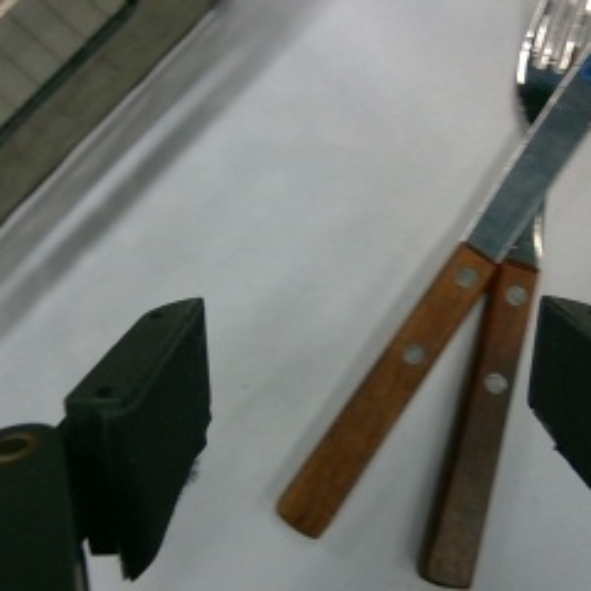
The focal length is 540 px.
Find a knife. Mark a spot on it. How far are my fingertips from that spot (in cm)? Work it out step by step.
Where the fingertips would meet: pixel (375, 331), depth ≈ 11.4 cm
Knife: pixel (461, 313), depth ≈ 16.2 cm
Forward = object depth - fingertip depth = 16.2 - 11.4 = 4.8 cm
Right of the fingertips ≈ 3.0 cm
Down from the fingertips ≈ -0.2 cm
Straight-line distance = sqrt(forward^2 + right^2 + down^2) = sqrt(4.8^2 + 3.0^2 + (-0.2)^2) = 5.7 cm
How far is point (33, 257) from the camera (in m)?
0.165
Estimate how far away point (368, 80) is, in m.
0.173
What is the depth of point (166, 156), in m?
0.169
